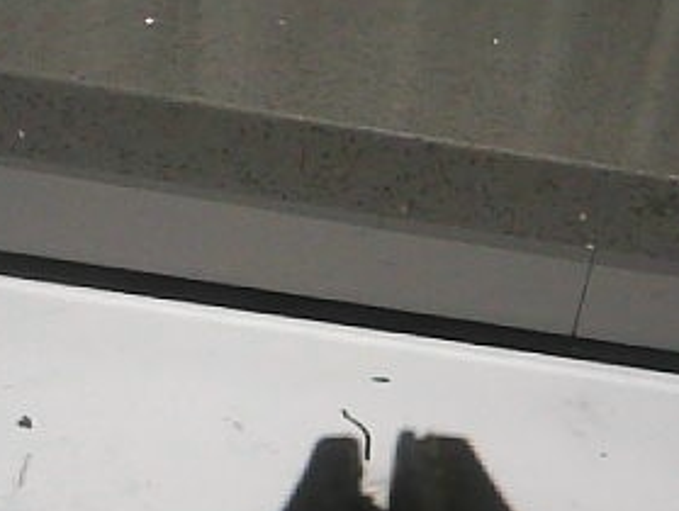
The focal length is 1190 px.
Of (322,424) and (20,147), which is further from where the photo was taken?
(20,147)

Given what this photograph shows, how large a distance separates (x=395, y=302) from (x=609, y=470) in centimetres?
13.3

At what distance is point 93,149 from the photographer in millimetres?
524

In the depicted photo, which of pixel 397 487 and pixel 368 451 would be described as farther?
pixel 368 451

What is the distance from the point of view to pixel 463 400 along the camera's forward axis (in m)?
0.50

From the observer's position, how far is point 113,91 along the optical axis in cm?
51.1

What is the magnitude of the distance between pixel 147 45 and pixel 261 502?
9.91 inches

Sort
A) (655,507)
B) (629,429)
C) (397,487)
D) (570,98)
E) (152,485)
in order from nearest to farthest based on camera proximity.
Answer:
1. (397,487)
2. (152,485)
3. (655,507)
4. (629,429)
5. (570,98)

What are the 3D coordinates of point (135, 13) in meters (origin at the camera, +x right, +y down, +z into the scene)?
(-0.105, -0.125, 0.624)

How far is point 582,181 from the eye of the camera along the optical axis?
51.3 cm

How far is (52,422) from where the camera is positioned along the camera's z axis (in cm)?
44.6

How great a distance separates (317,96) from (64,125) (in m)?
0.11

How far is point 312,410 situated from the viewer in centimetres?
48.0

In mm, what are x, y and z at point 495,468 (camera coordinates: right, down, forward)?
(60, 82, 459)

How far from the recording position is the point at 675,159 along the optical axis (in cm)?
53.2

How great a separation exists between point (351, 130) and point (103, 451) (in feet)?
0.56

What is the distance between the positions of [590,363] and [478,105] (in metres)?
0.13

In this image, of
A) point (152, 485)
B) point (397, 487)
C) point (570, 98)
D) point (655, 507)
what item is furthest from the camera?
point (570, 98)

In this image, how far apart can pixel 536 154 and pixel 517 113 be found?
57 millimetres

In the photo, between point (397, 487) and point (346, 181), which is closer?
point (397, 487)

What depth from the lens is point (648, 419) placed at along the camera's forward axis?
0.51 metres

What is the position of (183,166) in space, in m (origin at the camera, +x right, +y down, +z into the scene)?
(-0.068, -0.039, 0.524)

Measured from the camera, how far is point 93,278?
55.5cm
